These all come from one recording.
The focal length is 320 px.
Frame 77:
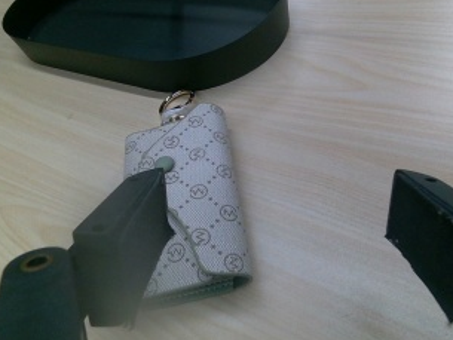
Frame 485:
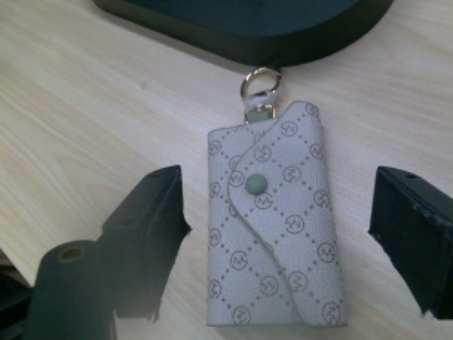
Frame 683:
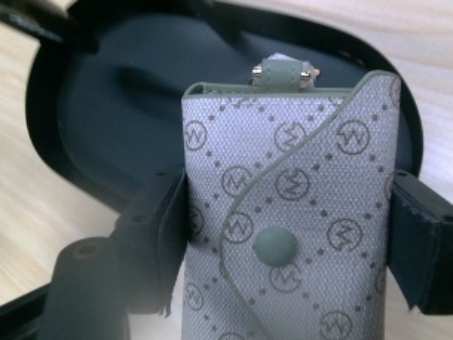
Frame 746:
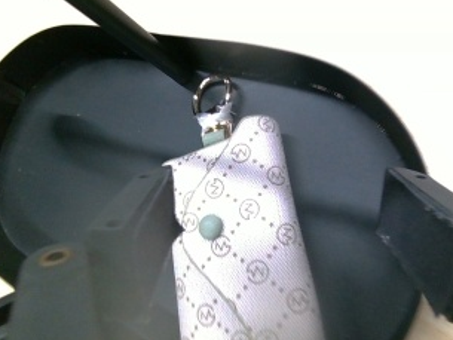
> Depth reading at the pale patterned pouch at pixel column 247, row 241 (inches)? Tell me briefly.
5.1 inches or so.
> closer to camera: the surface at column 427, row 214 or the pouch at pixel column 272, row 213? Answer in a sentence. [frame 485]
The nearer one is the surface at column 427, row 214.
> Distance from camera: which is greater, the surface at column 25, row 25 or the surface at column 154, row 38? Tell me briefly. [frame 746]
The surface at column 25, row 25, by depth.
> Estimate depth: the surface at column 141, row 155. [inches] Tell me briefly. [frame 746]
Around 7.8 inches.
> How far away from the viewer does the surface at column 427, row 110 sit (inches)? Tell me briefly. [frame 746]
Approximately 5.3 inches.
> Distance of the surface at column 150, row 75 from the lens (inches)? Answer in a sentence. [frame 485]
I'd estimate 9.6 inches.
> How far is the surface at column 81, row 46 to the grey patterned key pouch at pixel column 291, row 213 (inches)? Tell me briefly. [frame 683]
roughly 7.8 inches
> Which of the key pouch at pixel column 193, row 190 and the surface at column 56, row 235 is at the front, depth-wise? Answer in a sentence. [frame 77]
The key pouch at pixel column 193, row 190 is nearer the lens.
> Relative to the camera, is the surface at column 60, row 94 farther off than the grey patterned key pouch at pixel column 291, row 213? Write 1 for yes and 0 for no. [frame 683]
1
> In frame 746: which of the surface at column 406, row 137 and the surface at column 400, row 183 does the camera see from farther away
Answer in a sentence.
That would be the surface at column 406, row 137.
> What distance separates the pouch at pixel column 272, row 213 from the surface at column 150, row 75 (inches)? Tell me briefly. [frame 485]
Somewhere around 6.1 inches.
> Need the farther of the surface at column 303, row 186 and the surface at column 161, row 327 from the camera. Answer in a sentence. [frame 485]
The farther one is the surface at column 161, row 327.
